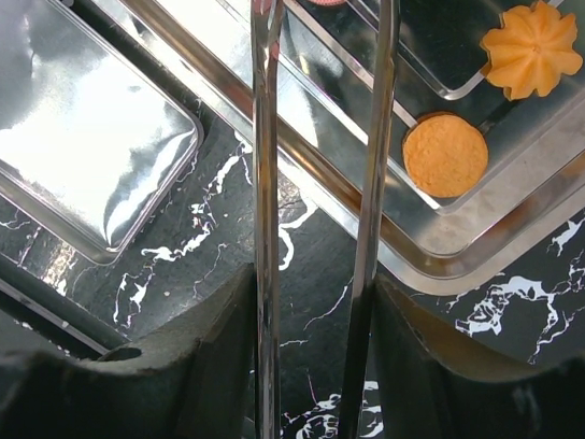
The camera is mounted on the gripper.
[INFO] gripper advance needed to reach the round orange cookie at (445, 155): 8.7 centimeters
[INFO] the round orange cookie at (445, 155) lateral side vs the fingertips: right
[INFO] the flower-shaped orange cookie at (530, 47) offset from the fingertips along pointing direction: 10.4 centimeters
[INFO] required lateral move for the flower-shaped orange cookie at (530, 47): right
